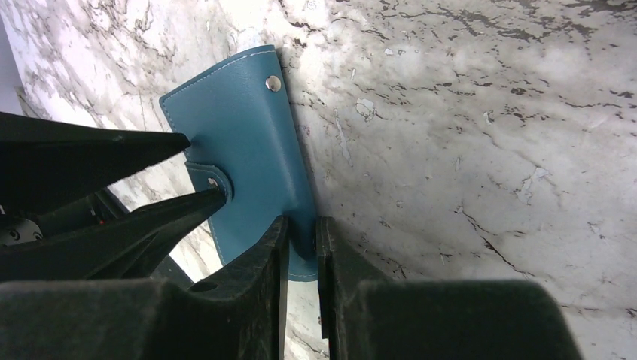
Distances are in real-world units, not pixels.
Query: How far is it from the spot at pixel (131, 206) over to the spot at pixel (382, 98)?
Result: 319 mm
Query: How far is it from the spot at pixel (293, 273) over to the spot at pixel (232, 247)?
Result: 45 mm
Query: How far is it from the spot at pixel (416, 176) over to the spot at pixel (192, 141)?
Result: 116 mm
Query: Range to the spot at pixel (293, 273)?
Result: 159 mm
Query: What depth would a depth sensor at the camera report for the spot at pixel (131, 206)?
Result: 340 mm
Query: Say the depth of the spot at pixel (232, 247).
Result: 184 mm
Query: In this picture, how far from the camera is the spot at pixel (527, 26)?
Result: 82 mm
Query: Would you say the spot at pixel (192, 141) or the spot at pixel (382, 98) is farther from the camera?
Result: the spot at pixel (192, 141)
